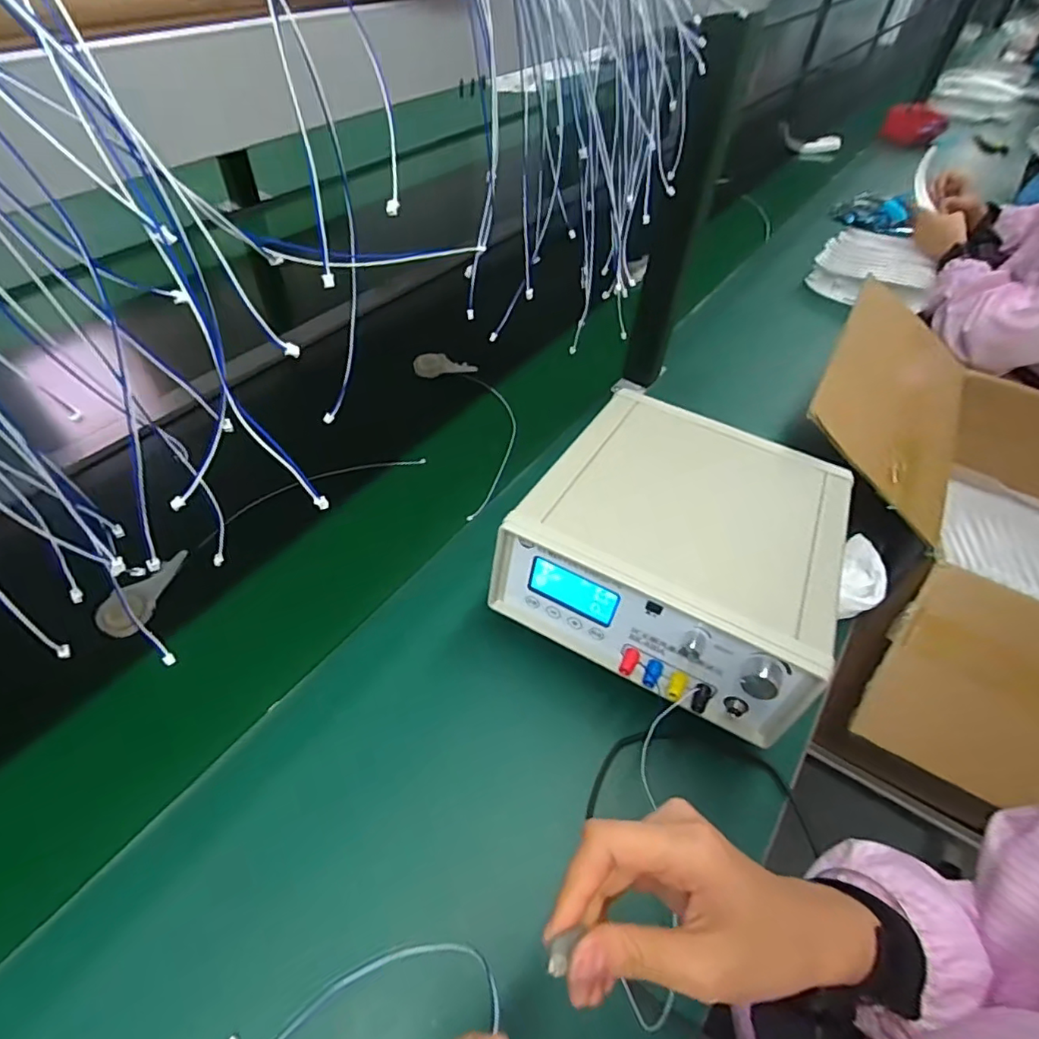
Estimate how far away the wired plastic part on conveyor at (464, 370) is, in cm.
74.0
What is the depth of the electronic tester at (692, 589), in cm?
51.1
